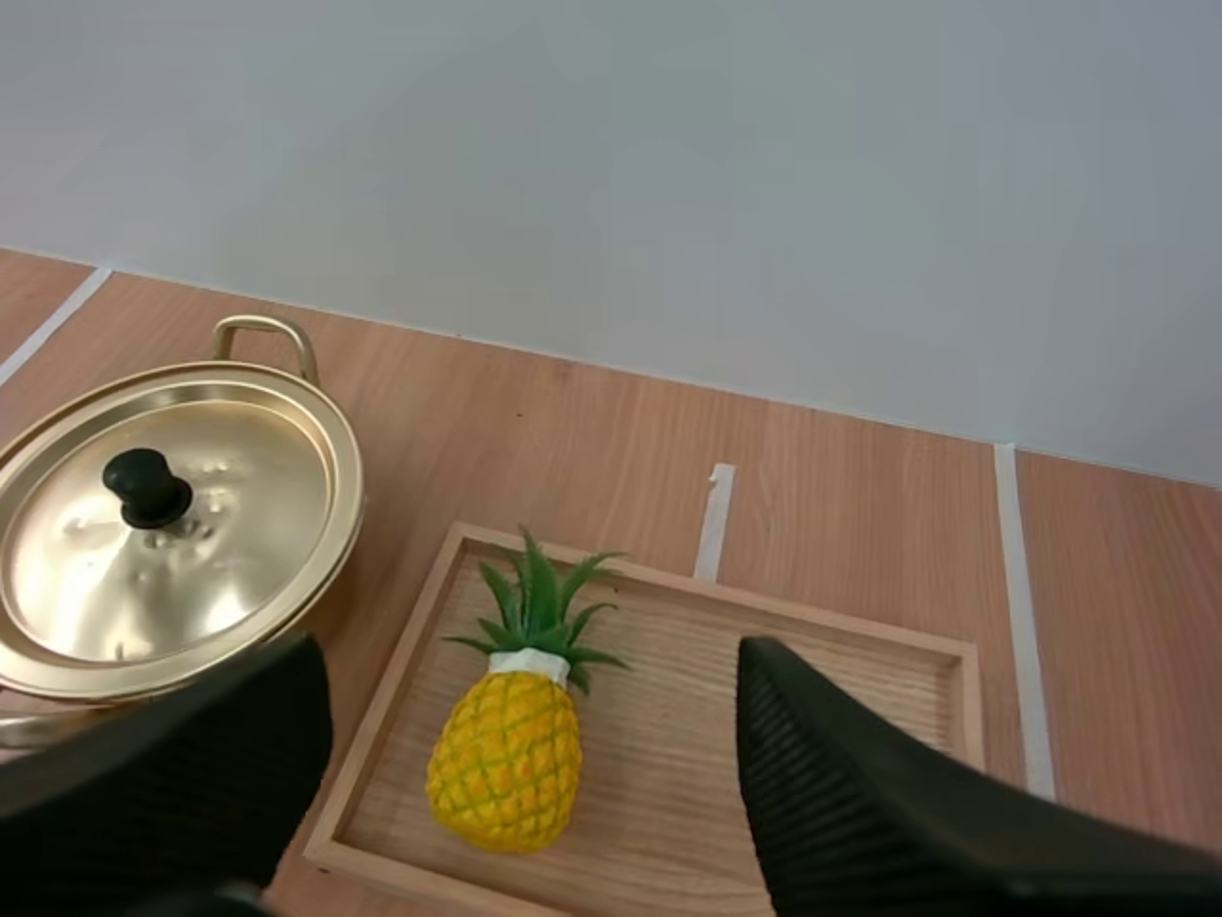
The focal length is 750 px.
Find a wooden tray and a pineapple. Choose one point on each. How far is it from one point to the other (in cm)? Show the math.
Wooden tray: pixel (655, 841), depth ≈ 30.6 cm
Pineapple: pixel (506, 755), depth ≈ 26.8 cm
Gap in the image plane ≈ 7.6 cm
Depth gap = 30.6 - 26.8 = 3.8 cm
Total distance = sqrt(gap in the image plane^2 + depth gap^2) = sqrt(7.6^2 + 3.8^2) = 8.5 cm
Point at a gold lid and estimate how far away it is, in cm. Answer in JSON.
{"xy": [180, 507], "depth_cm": 31.0}
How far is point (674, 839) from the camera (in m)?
0.307
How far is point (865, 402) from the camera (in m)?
0.446
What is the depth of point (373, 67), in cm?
35.4
